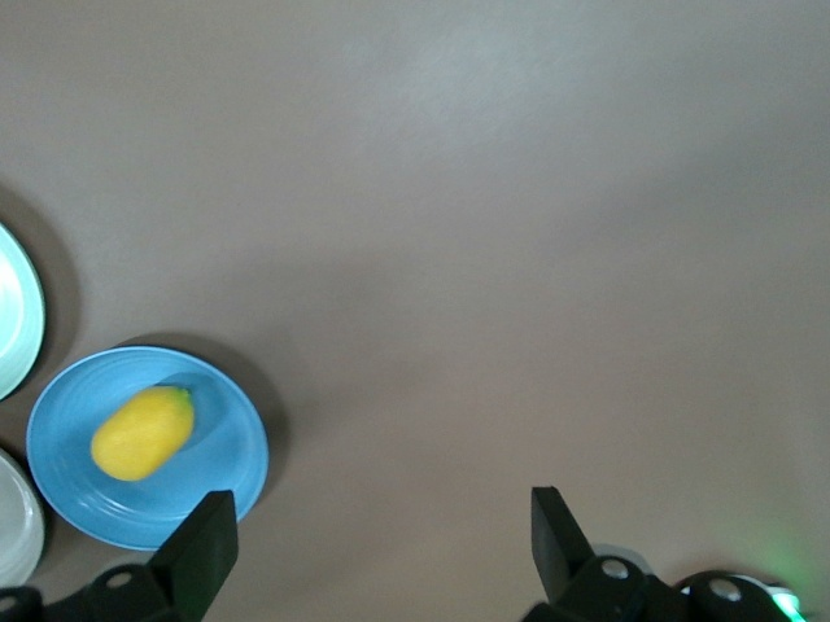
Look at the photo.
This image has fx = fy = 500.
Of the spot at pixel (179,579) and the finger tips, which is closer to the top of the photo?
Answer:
The finger tips are closer to the top edge than the spot at pixel (179,579).
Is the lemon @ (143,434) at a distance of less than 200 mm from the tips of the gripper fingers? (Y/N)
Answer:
N.
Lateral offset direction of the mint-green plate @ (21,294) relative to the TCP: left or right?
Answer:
Going by the photo, left.
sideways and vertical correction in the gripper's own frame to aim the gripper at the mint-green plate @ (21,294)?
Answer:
You'd move 11.9 in left and 1.9 in up.
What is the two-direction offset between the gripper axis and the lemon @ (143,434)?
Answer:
Go 7.9 in left and 2.4 in down.
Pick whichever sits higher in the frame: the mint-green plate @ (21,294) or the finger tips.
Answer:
The mint-green plate @ (21,294) is higher in the frame.
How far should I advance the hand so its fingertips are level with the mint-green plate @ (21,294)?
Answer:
Close to 9.4 in.
